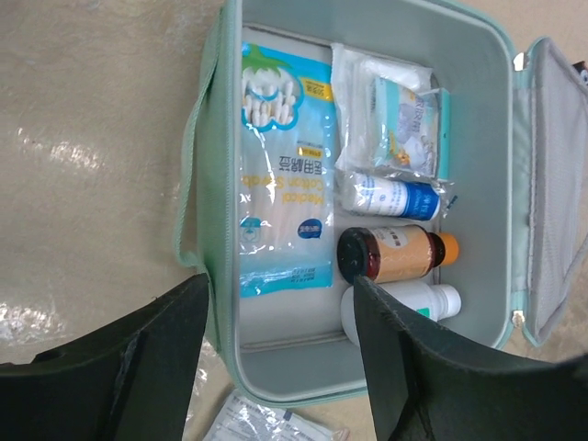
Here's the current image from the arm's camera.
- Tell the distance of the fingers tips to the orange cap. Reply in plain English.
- Right now, the orange cap is 204 mm from the gripper tips.
